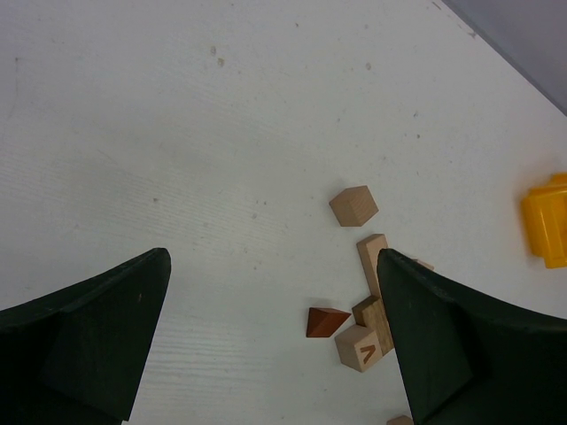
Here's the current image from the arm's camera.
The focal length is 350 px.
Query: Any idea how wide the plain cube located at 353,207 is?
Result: 4.0 cm
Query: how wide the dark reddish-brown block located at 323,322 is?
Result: 3.3 cm
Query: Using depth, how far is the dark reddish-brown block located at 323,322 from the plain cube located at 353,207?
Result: 11.2 cm
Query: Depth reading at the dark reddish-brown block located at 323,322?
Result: 32.1 cm
